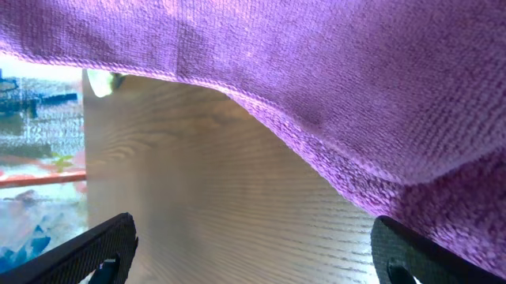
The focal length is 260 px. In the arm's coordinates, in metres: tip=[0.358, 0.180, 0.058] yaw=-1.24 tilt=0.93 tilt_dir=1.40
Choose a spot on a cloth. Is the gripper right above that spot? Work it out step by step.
Cloth: pixel (368, 76)
Going straight down, the gripper lands at: (346, 202)
Offset right in the image ≈ 0.017 m
Offset up in the image ≈ 0.064 m
Image right, in the arm's axes = (cos(yaw), sin(yaw)) = (cos(-1.24), sin(-1.24)) = (0.325, -0.946)
Image up, in the arm's axes = (-sin(yaw), cos(yaw)) = (0.946, 0.325)
Move = offset right × image right + offset up × image up = 0.017 × (0.325, -0.946) + 0.064 × (0.946, 0.325) = (0.066, 0.005) m
New position = tip + move = (0.358, 0.180) + (0.066, 0.005) = (0.424, 0.185) m
Distance to move = √(0.066² + 0.005²) = 0.066 m
Lined up (within 0.02 m)? 0.066 ≥ 0.02, so no
